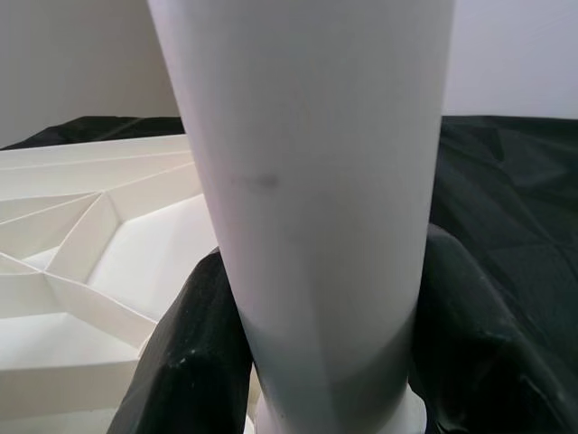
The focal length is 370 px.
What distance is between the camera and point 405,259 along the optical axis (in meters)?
0.056

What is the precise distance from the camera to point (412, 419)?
80 millimetres

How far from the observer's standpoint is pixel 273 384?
0.069 meters

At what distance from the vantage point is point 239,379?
6.2cm

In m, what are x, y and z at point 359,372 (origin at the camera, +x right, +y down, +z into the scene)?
(0.012, 0.027, 0.062)

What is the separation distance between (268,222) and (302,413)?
41 millimetres

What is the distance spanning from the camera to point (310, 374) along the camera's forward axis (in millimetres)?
62

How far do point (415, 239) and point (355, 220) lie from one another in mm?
12

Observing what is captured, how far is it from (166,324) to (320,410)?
0.106 ft

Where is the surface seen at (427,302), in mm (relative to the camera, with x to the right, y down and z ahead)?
(23, 15, 61)

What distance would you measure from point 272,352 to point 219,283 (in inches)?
0.60

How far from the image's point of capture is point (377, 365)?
6.2cm

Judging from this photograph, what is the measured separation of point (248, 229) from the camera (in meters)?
0.053

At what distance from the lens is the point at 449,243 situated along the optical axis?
69mm

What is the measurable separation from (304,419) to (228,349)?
0.025 m

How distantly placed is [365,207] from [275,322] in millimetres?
23

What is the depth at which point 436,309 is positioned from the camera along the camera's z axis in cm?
5.9

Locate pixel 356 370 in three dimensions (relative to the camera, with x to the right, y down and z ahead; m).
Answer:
(0.011, 0.026, 0.061)
